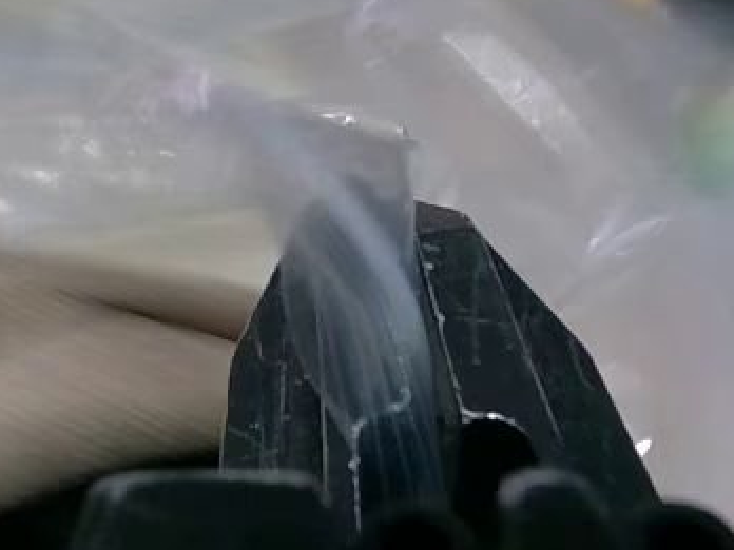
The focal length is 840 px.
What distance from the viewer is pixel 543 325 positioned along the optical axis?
0.076 m

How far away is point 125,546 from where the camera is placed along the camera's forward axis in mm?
57

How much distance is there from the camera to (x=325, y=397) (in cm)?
7.0

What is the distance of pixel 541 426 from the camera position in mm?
68

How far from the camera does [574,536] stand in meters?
0.061

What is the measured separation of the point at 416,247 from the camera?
8.3 centimetres

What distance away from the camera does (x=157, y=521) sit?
59mm

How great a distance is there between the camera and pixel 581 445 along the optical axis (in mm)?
67
